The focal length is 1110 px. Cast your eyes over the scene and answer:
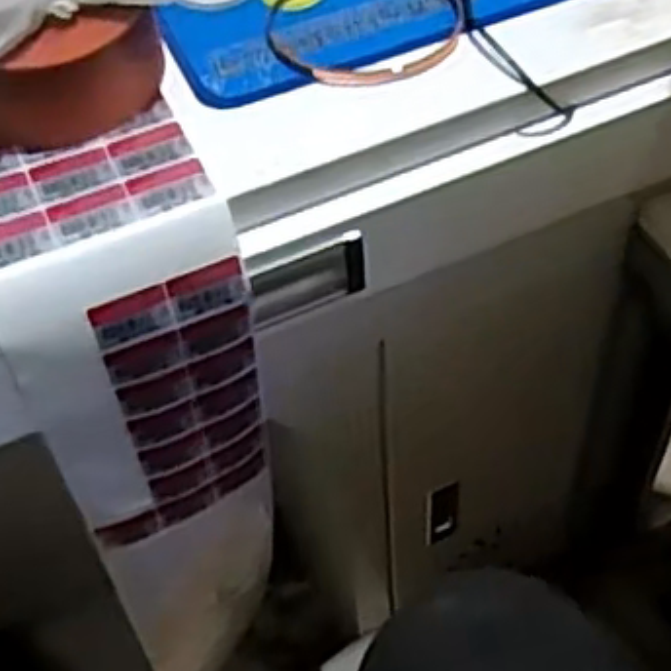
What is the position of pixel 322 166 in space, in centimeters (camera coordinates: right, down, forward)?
(-0.5, -7.5, 50.9)

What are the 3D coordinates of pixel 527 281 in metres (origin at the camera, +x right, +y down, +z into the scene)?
(0.118, -0.033, 0.677)

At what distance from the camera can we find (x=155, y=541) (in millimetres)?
637

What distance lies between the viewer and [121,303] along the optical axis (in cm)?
49.2

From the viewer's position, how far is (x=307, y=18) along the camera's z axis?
556 mm

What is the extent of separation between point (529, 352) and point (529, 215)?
0.179m

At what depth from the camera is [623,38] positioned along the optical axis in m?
0.542

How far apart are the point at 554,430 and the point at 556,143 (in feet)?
1.065

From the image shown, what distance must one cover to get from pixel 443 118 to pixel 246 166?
94mm

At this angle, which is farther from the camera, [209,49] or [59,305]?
[209,49]

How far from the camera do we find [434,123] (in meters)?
0.519

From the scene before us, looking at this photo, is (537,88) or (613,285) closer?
(537,88)

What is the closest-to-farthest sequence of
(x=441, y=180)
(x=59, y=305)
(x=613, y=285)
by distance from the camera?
(x=59, y=305) < (x=441, y=180) < (x=613, y=285)

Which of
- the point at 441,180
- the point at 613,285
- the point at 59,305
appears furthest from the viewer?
the point at 613,285

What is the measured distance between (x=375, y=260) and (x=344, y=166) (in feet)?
0.168

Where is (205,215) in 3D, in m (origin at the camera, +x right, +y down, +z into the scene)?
(-0.055, -0.051, 0.491)

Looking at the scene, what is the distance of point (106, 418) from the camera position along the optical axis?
53.6 cm

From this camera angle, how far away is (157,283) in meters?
0.492

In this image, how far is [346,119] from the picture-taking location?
51.6cm

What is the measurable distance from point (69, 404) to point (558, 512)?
514 mm

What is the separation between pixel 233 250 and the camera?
499 millimetres

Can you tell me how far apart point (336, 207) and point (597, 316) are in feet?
0.892

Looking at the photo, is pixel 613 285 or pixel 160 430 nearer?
pixel 160 430
